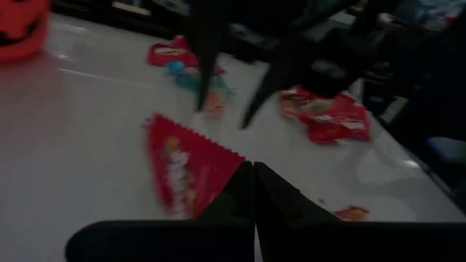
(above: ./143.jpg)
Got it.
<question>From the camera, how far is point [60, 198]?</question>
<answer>~18.7 centimetres</answer>
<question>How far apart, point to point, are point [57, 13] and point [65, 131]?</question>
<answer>~34.1 centimetres</answer>
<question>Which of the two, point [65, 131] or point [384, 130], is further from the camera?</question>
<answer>point [384, 130]</answer>
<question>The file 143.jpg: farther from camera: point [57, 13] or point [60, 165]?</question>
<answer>point [57, 13]</answer>
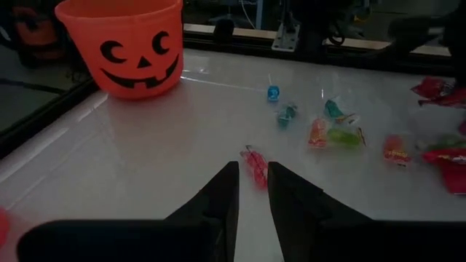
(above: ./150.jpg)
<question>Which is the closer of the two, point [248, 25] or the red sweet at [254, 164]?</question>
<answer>the red sweet at [254, 164]</answer>
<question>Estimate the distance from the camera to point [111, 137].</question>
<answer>~32.5 centimetres</answer>
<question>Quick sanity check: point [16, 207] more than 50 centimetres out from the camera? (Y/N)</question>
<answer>N</answer>
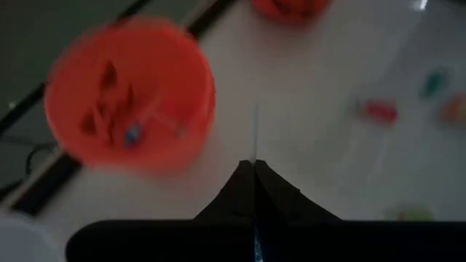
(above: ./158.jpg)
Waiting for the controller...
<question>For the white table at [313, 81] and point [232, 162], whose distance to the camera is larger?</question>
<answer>the white table at [313, 81]</answer>
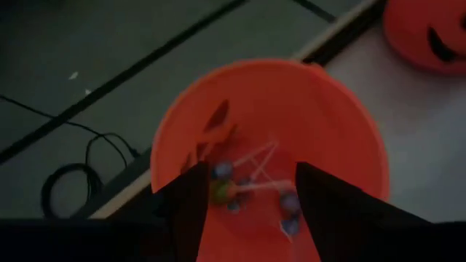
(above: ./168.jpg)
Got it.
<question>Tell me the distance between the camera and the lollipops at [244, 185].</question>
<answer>~24.1 centimetres</answer>
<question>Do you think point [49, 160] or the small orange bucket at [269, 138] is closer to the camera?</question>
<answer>the small orange bucket at [269, 138]</answer>
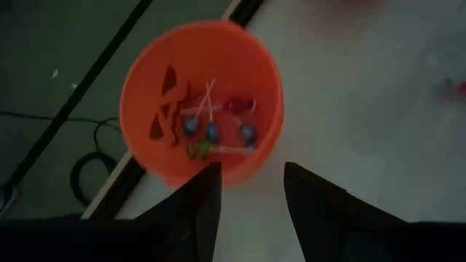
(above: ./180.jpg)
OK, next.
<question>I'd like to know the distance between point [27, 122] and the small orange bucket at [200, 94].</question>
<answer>~163.9 centimetres</answer>
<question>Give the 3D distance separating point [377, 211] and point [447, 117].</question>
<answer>~29.3 centimetres</answer>
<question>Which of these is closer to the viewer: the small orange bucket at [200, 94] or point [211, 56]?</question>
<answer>point [211, 56]</answer>
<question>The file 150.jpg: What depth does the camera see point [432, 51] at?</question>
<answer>~50.6 centimetres</answer>
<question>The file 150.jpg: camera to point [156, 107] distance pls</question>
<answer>~37.7 centimetres</answer>
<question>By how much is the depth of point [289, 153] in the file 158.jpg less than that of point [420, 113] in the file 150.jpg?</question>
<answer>5.9 centimetres</answer>
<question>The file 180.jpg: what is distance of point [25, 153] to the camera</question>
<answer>~136.9 centimetres</answer>
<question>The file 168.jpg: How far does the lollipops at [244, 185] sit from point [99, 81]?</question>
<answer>~148.3 centimetres</answer>
